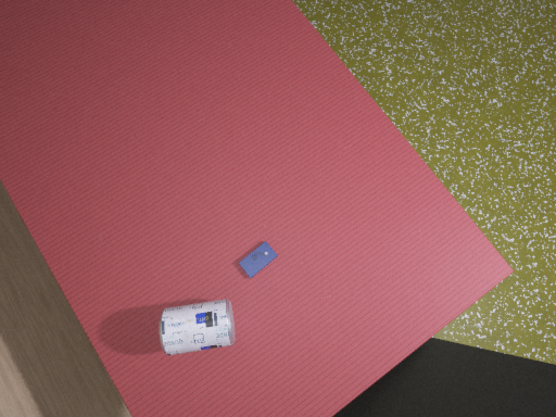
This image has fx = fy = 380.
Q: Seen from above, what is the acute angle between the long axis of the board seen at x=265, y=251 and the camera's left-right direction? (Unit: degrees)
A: 39
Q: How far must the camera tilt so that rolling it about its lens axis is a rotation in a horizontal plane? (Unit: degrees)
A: 14
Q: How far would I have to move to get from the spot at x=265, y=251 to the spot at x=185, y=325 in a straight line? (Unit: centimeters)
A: 18.5
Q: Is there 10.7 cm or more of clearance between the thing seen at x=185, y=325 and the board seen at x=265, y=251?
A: no
